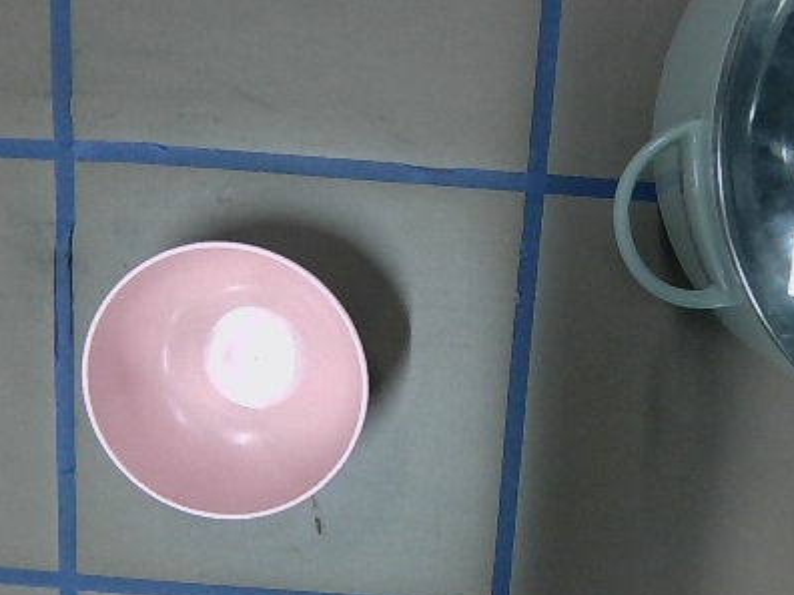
Prompt: For a 8 inches opening, is the bowl at 223,357 narrow enough? (Y/N)
Response: Y.

